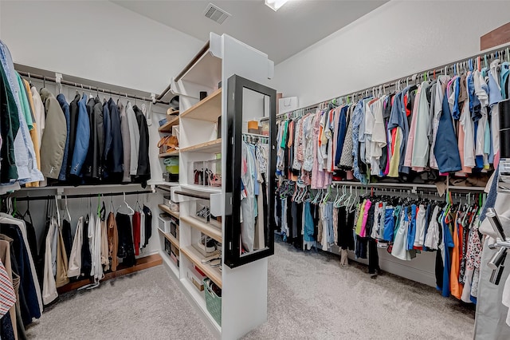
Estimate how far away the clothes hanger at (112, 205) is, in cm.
253.1
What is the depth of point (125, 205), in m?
2.590
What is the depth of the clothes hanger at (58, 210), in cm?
207.3
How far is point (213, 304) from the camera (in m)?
1.521
